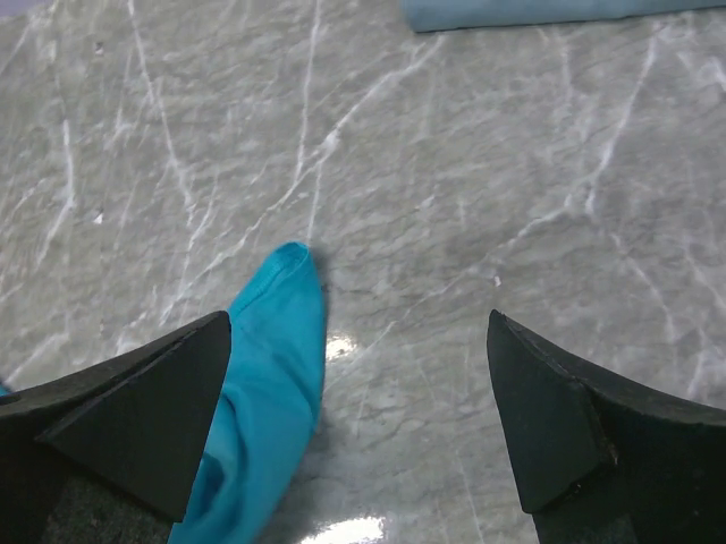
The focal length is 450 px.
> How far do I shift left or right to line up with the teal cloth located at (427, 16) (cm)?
right: 5.0
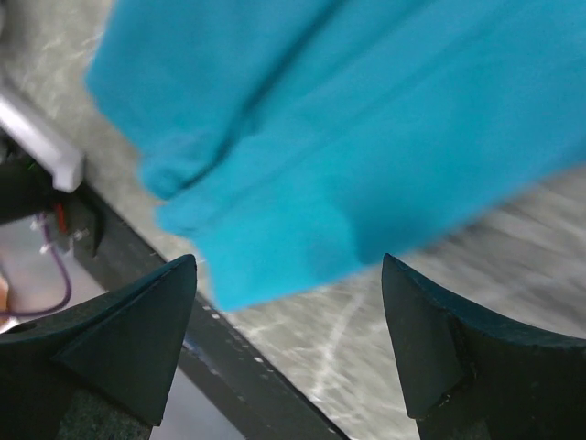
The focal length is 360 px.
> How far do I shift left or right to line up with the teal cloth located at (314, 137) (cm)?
right: 1.2
